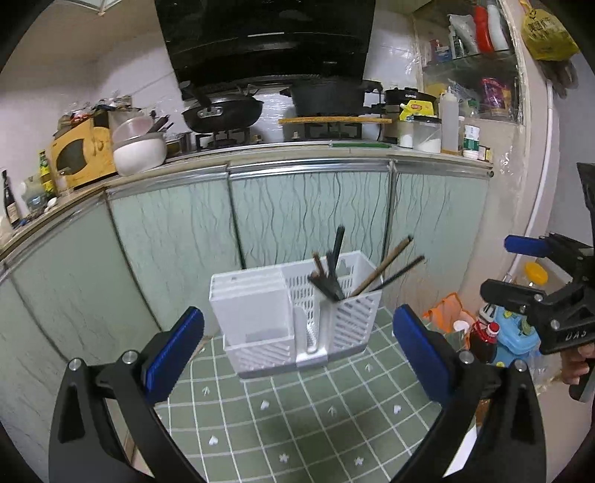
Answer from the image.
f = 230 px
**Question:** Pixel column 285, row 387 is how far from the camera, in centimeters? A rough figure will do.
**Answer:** About 33 cm.

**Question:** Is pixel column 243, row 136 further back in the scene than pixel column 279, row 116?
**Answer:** No.

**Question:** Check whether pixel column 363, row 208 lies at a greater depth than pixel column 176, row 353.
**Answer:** Yes.

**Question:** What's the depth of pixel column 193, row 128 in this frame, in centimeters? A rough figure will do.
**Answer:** About 70 cm.

